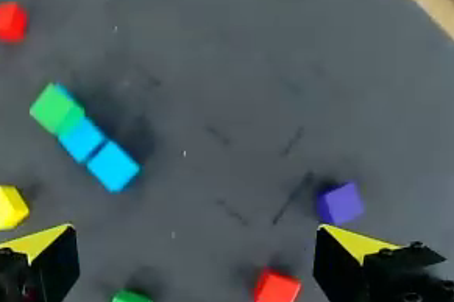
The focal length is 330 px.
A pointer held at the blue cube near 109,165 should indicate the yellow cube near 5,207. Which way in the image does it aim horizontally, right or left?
Left
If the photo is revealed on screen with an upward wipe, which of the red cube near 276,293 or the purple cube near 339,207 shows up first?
The red cube
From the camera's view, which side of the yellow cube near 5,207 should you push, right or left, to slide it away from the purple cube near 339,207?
Right
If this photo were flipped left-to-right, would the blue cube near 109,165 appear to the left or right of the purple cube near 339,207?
Right
